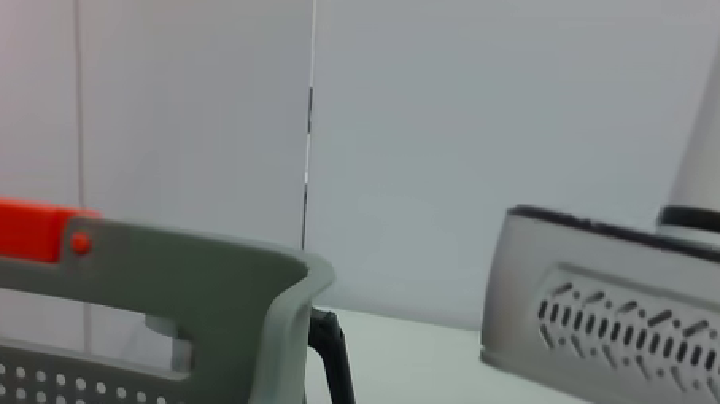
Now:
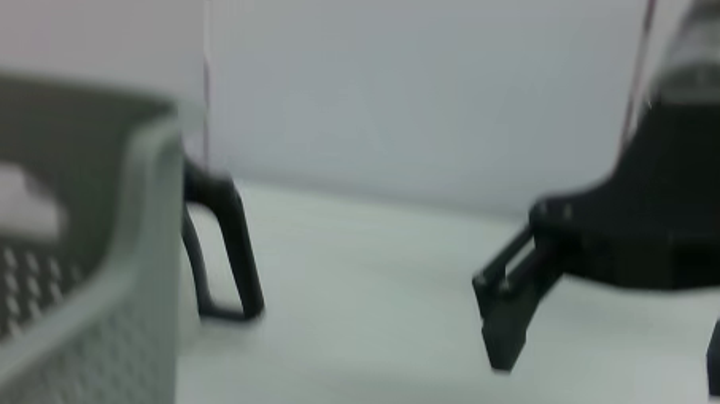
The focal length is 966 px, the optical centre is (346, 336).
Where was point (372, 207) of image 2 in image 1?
[463, 337]
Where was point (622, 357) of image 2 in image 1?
out of view
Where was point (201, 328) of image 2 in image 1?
out of view
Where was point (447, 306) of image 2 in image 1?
out of view
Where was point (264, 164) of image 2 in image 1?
[359, 293]
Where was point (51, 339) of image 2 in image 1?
out of view
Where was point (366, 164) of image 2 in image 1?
[458, 295]
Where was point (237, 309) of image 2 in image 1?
out of view
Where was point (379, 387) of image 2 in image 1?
out of view
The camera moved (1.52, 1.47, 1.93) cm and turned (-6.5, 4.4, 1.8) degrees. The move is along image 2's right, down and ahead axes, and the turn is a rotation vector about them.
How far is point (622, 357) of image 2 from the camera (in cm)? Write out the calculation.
Same point in image 1: out of view, so can't triangulate
Depth ≈ 62.3 cm
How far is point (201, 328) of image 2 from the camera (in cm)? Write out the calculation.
Same point in image 1: out of view, so can't triangulate
Depth ≈ 61.3 cm
